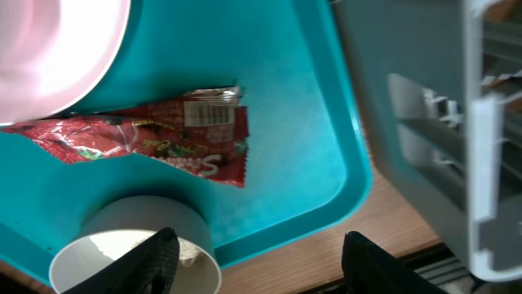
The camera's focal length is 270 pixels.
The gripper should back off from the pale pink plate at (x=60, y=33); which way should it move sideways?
right
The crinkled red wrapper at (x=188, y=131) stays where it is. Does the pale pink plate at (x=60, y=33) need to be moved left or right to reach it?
right
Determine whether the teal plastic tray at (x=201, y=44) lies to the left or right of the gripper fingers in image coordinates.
left
